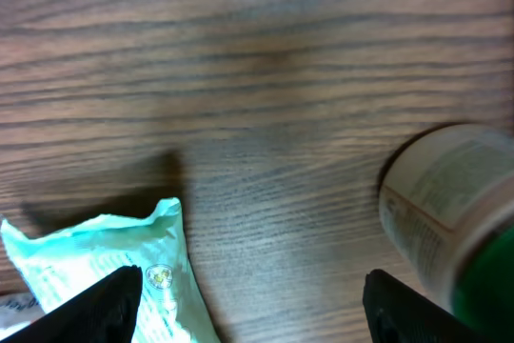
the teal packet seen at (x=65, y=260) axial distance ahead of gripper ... 28 millimetres
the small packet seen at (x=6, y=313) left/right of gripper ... left
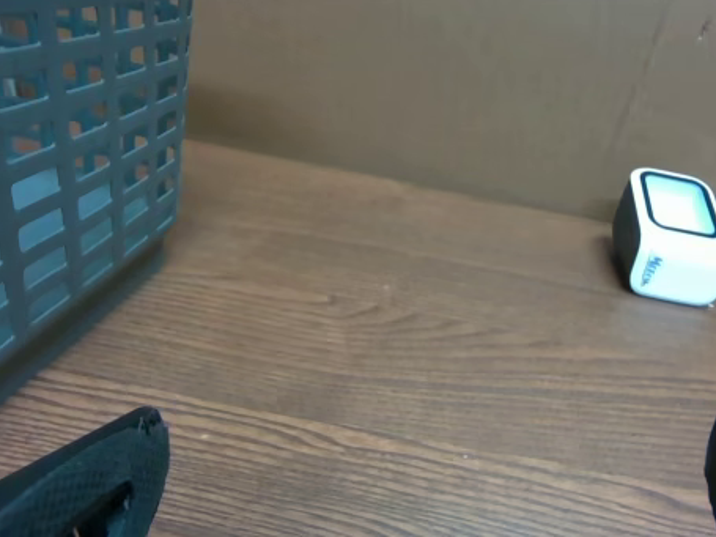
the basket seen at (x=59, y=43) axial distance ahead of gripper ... 167 millimetres
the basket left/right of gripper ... left
